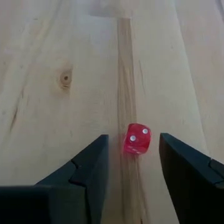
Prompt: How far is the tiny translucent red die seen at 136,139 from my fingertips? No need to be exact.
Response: 5mm

